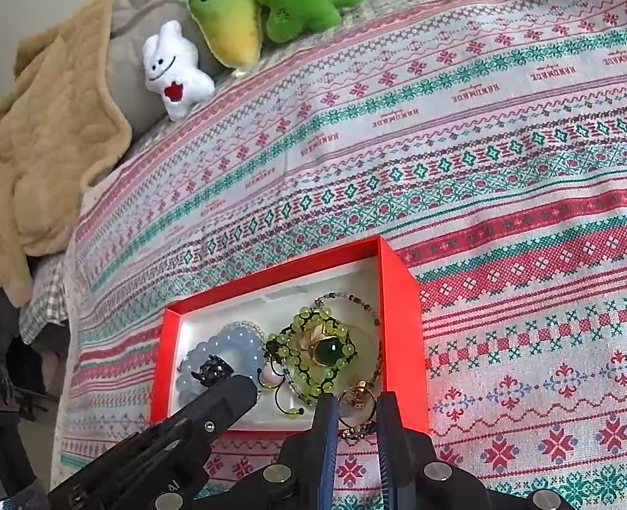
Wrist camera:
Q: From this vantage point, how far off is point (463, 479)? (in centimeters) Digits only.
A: 6.2
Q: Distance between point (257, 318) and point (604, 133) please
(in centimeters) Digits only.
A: 27.0
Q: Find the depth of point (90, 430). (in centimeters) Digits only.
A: 33.4
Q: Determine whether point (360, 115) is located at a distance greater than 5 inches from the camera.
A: Yes.
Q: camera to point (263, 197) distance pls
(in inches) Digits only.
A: 12.8
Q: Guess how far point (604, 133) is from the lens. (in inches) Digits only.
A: 6.9
